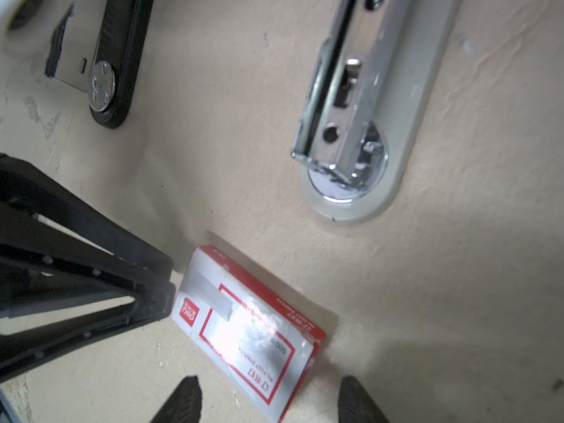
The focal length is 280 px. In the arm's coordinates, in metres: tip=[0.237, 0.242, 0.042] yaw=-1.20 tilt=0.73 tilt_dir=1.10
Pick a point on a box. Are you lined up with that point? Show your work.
Box: at (246, 330)
Going straight down, the gripper lands at: (288, 377)
Error right in the image ~ -0.019 m
Error up in the image ~ 0.015 m
Image right, in the arm's axes = (cos(yaw), sin(yaw)) = (cos(-1.20), sin(-1.20)) = (0.362, -0.932)
Image up, in the arm's axes = (-sin(yaw), cos(yaw)) = (0.932, 0.362)
Move = error right * image right + error up * image up = -0.019 * (0.362, -0.932) + 0.015 * (0.932, 0.362) = (0.007, 0.023) m
Target = tip + move = (0.237, 0.242) + (0.007, 0.023) = (0.244, 0.265) m
Distance to move = sqrt(0.007**2 + 0.023**2) = 0.024 m
Lined up (within 0.02 m)? 0.024 >= 0.02, so no
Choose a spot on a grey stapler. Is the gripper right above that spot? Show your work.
Grey stapler: at (363, 118)
Going straight down, the gripper lands at: (288, 377)
Error right in the image ~ 0.034 m
Error up in the image ~ 0.081 m
Image right, in the arm's axes = (cos(yaw), sin(yaw)) = (cos(-1.20), sin(-1.20)) = (0.362, -0.932)
Image up, in the arm's axes = (-sin(yaw), cos(yaw)) = (0.932, 0.362)
Move = error right * image right + error up * image up = 0.034 * (0.362, -0.932) + 0.081 * (0.932, 0.362) = (0.088, -0.002) m
Target = tip + move = (0.237, 0.242) + (0.088, -0.002) = (0.325, 0.240) m
Distance to move = sqrt(0.088**2 + (-0.002)**2) = 0.088 m
Lined up (within 0.02 m)? 0.088 >= 0.02, so no
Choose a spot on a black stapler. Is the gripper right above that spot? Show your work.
Black stapler: at (115, 52)
Going straight down, the gripper lands at: (288, 377)
Error right in the image ~ -0.114 m
Error up in the image ~ 0.160 m
Image right, in the arm's axes = (cos(yaw), sin(yaw)) = (cos(-1.20), sin(-1.20)) = (0.362, -0.932)
Image up, in the arm's axes = (-sin(yaw), cos(yaw)) = (0.932, 0.362)
Move = error right * image right + error up * image up = -0.114 * (0.362, -0.932) + 0.160 * (0.932, 0.362) = (0.108, 0.164) m
Target = tip + move = (0.237, 0.242) + (0.108, 0.164) = (0.345, 0.406) m
Distance to move = sqrt(0.108**2 + 0.164**2) = 0.196 m
Lined up (within 0.02 m)? 0.196 >= 0.02, so no
